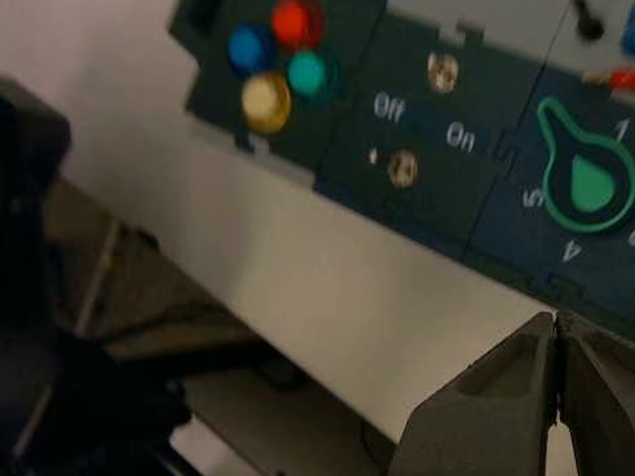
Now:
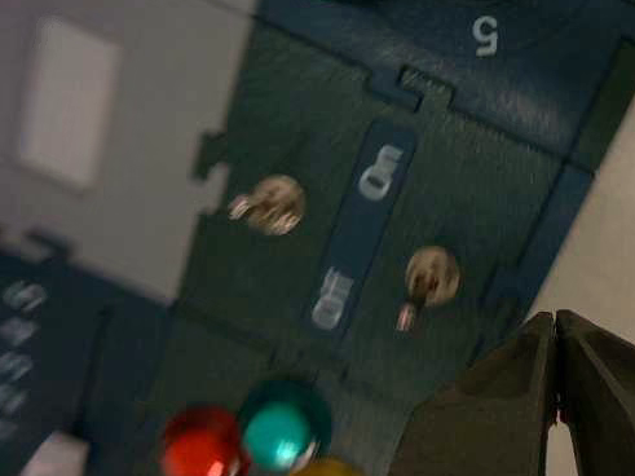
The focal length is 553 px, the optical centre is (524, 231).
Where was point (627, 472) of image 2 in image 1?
on the gripper
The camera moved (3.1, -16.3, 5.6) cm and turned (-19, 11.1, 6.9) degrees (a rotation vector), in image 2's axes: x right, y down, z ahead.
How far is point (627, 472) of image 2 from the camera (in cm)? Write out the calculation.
Match in image 1: it moves with the camera, so can't triangulate
Estimated depth ≈ 7.8 cm
